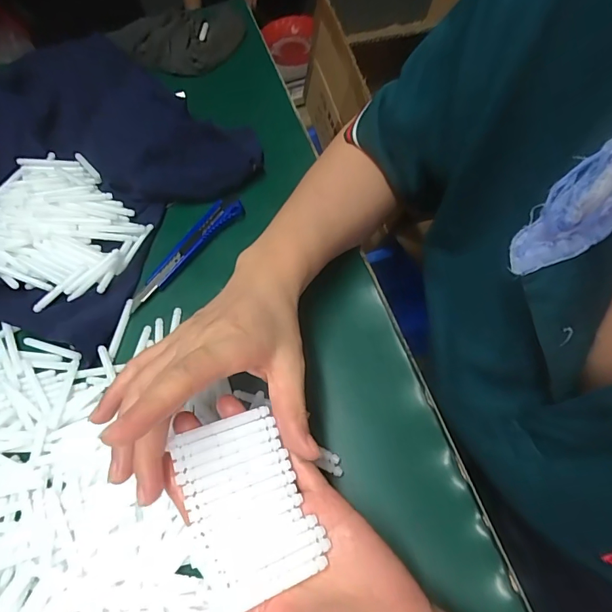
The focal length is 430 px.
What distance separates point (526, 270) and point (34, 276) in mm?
374

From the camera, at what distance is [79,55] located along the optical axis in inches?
18.77

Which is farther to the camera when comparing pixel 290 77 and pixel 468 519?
pixel 290 77

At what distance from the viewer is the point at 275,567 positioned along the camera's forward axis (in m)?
0.206

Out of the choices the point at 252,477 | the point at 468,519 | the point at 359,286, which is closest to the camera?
the point at 252,477

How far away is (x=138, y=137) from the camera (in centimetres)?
40.0

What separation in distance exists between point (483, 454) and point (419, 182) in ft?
0.592

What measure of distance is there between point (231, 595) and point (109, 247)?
30.0 centimetres

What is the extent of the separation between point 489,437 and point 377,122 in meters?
0.240

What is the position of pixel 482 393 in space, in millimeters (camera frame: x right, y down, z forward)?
(107, 53, 270)

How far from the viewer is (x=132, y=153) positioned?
397 mm

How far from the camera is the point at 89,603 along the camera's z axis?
248 mm

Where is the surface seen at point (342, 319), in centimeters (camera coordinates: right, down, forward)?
(2.8, 1.1, 34.7)

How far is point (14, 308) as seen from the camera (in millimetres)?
351

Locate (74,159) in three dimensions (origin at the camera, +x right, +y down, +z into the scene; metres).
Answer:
(-0.231, -0.146, 0.422)

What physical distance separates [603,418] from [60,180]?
448 mm

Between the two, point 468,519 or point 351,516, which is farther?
point 468,519

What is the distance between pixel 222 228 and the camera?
0.386 metres

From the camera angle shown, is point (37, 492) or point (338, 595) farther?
point (37, 492)

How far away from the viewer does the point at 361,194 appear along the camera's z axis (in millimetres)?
337

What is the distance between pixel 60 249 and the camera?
1.205 ft

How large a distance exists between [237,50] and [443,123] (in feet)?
1.202

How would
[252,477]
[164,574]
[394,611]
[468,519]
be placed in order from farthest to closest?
1. [468,519]
2. [164,574]
3. [252,477]
4. [394,611]
